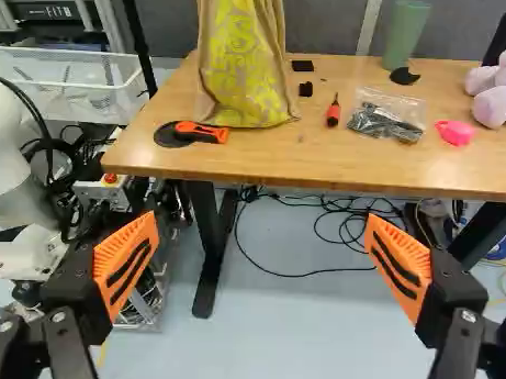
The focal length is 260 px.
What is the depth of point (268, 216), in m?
1.169
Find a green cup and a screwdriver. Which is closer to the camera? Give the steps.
Green cup: pixel (409, 15), depth ~ 66.7 cm
Screwdriver: pixel (334, 111), depth ~ 54.0 cm
Depths: 54.0 < 66.7
Answer: screwdriver
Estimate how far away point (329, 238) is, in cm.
108.9
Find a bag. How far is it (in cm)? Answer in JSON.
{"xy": [242, 68], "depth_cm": 42.4}
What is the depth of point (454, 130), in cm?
49.3
